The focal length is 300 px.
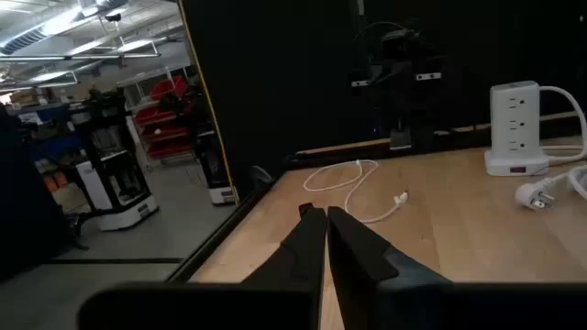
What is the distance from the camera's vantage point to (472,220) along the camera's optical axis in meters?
0.41

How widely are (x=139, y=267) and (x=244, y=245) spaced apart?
2.03 meters

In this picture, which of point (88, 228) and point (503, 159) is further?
point (88, 228)

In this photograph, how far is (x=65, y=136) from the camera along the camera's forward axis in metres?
2.71

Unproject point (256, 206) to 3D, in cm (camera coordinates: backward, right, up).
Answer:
(-63.5, -8.4, -8.3)

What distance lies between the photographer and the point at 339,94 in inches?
48.65

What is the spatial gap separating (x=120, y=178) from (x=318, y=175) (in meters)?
2.88

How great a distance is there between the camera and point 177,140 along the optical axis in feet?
14.06

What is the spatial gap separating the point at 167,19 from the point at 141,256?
10.977 ft

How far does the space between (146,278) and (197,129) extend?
130.5 centimetres

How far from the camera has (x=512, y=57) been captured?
2.989 ft

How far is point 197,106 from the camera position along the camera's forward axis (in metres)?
2.56

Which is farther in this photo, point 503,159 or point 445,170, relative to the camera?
point 445,170

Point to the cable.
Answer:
(349, 194)

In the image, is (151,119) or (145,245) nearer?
(145,245)

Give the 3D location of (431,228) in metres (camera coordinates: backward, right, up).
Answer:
(-0.416, 0.191, -0.085)

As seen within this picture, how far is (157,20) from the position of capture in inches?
162.61

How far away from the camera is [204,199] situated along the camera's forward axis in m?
3.15
